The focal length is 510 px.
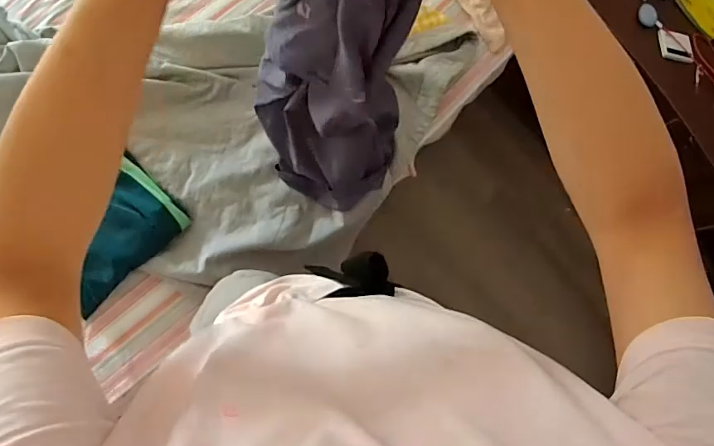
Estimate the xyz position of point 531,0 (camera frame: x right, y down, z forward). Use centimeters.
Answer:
(10.9, -12.9, 27.4)

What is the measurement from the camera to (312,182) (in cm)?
83.4

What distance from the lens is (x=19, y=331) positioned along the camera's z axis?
0.21 m

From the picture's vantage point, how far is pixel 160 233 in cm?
79.2

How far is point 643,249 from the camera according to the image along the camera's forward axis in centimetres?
28.0

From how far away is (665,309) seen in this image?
0.27m

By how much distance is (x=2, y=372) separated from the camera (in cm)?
19.2

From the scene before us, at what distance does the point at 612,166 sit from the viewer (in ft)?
0.95

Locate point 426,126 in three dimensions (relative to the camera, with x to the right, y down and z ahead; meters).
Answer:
(0.130, -0.175, 0.928)

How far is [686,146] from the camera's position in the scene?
39.55 inches

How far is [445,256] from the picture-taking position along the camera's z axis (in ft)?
4.66

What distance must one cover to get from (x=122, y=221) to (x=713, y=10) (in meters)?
1.37

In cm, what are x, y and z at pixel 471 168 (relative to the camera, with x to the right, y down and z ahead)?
(32.9, -15.0, 143.4)
